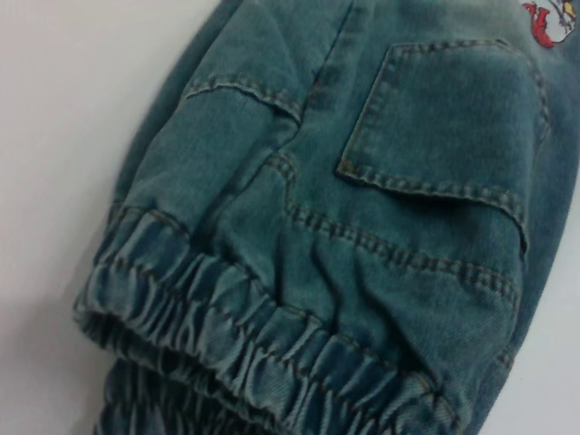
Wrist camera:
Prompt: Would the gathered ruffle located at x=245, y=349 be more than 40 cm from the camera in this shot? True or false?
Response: False

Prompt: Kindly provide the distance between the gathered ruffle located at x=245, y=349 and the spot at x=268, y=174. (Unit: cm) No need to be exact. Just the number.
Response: 8

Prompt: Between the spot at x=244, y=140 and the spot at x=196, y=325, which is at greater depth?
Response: spot at x=244, y=140

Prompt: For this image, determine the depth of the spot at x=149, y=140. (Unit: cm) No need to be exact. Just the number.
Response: 25

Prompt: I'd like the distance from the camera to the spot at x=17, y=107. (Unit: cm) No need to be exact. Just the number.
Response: 25

